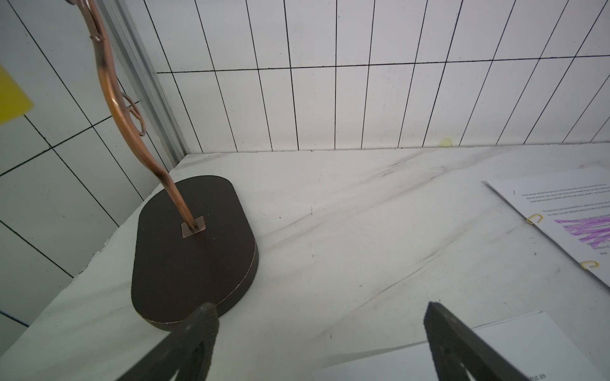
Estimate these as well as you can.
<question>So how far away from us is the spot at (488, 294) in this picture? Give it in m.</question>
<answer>0.201 m.</answer>
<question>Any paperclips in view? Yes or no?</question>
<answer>Yes.</answer>
